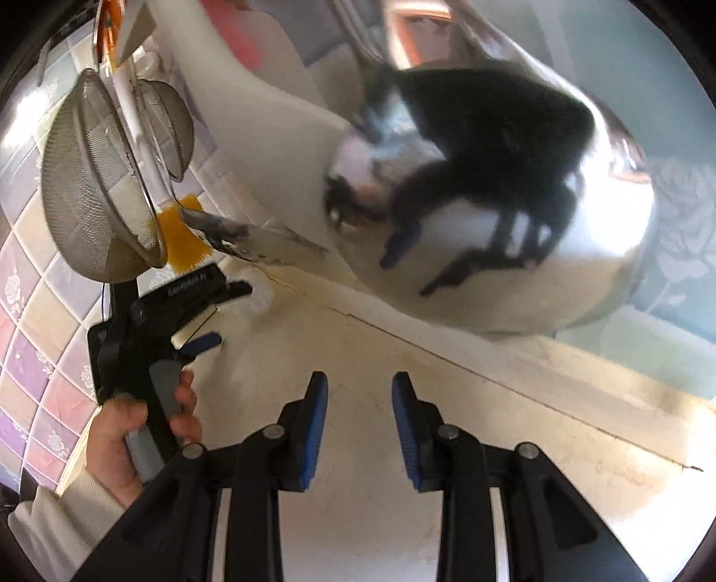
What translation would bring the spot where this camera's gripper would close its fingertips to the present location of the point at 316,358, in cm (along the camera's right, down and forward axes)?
(-3.7, 0.8, 10.0)

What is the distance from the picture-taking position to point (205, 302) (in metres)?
0.21

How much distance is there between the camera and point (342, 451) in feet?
0.54

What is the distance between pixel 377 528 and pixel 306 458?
0.10 metres

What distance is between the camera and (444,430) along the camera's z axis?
0.08 m

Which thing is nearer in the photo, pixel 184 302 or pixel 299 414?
pixel 299 414

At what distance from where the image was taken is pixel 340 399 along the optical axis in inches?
7.62

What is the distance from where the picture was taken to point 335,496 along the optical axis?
0.14m

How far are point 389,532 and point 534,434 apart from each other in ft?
0.34

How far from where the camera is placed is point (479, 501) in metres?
0.05

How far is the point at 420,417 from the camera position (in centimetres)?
8.9

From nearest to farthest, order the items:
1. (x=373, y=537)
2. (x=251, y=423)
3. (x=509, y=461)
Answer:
(x=509, y=461) → (x=373, y=537) → (x=251, y=423)

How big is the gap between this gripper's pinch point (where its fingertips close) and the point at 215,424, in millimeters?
176

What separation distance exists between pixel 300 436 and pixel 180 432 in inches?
4.95

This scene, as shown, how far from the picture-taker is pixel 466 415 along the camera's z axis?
154 millimetres

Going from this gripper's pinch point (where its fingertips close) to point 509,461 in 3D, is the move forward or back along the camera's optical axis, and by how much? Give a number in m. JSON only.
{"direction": "back", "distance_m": 0.063}

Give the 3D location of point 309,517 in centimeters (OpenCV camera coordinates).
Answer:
(-3.2, 13.6, 13.6)

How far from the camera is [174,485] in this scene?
2.01 inches

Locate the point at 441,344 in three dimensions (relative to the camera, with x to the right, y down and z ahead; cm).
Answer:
(5.7, 2.6, 18.3)

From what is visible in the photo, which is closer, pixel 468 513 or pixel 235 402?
pixel 468 513

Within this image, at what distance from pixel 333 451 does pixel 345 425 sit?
0.02 m

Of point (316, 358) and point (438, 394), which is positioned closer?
point (438, 394)

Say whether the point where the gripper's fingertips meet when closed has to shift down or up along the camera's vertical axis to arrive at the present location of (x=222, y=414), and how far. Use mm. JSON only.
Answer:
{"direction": "down", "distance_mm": 65}

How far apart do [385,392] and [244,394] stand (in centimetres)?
13.4

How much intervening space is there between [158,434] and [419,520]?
17.1cm

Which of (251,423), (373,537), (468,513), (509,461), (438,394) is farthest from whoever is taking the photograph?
(251,423)

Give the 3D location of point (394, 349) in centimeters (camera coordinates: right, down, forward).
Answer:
(2.8, 3.3, 21.1)
